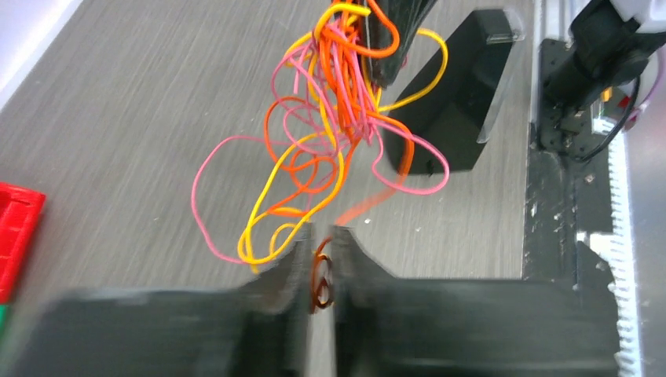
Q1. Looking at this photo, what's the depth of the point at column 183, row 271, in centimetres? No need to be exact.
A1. about 38 centimetres

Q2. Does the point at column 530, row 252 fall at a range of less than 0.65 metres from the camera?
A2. yes

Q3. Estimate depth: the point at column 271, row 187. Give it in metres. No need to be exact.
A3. about 0.43 metres

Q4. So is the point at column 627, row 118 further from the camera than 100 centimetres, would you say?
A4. no

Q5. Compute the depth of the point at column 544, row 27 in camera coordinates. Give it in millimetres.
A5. about 542 millimetres

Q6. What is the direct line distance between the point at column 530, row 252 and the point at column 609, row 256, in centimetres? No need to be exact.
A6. about 10 centimetres

